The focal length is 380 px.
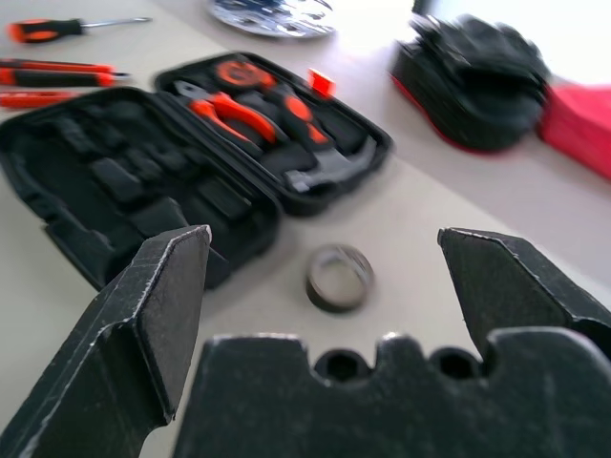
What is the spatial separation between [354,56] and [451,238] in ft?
1.572

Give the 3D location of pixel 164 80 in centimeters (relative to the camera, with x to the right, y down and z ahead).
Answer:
(-14.6, -15.4, 39.7)

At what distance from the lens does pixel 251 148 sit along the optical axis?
33.1 centimetres

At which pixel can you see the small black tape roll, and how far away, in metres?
(339,277), 0.263 metres

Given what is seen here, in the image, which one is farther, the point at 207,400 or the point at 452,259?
the point at 452,259

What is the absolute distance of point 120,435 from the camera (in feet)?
0.200

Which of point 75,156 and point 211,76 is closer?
point 75,156

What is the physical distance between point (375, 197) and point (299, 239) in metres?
0.082

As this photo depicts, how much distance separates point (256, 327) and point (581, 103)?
387 millimetres

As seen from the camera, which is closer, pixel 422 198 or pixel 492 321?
pixel 492 321

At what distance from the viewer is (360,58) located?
0.514 metres

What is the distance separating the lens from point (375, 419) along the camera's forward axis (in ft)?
0.147

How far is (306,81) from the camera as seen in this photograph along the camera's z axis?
447mm

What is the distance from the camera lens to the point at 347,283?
10.27 inches

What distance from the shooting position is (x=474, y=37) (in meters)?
0.435

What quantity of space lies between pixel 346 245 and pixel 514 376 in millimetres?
231

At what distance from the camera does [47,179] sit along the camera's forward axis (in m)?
0.299

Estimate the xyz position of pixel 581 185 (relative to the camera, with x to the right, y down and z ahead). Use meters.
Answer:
(0.271, -0.040, 0.368)
